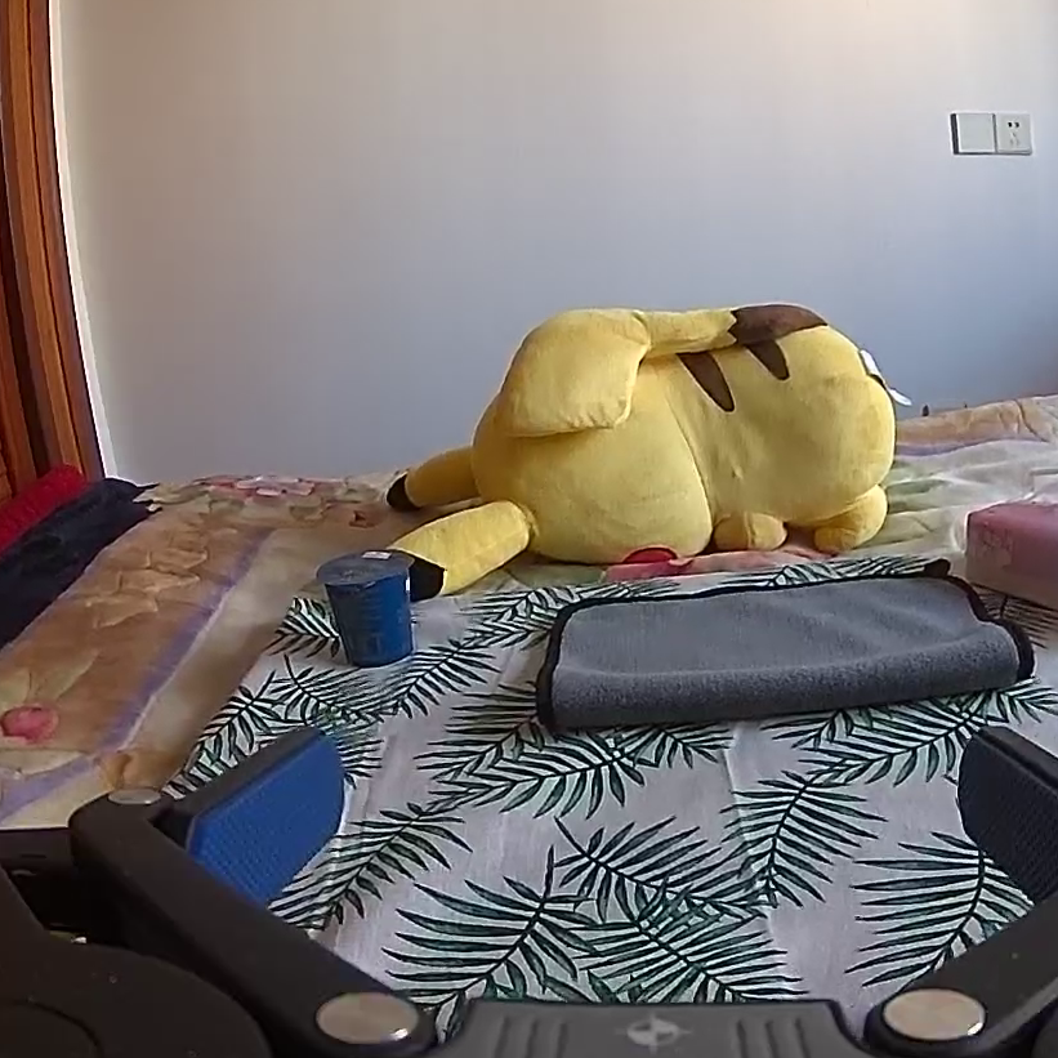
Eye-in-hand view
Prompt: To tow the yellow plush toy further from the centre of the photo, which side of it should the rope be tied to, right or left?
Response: right

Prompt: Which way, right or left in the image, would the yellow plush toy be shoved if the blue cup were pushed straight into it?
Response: right

